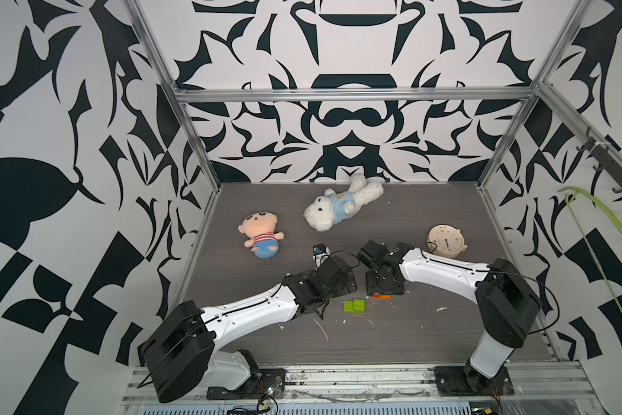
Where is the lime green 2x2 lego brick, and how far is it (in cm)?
(358, 304), 86.8 cm
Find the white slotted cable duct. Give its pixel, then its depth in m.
(208, 413), 0.712 m
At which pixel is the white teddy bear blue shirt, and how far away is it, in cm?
(326, 210), 102.4 cm
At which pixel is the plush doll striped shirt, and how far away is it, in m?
(261, 226), 0.990 m
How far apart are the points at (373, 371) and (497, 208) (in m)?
0.844
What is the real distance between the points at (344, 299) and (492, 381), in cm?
42.8
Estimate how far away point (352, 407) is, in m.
0.721
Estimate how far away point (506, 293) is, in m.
0.521
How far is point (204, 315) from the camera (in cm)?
45.3
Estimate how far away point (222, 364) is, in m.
0.545
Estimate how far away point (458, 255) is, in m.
1.005
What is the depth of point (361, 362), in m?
0.791
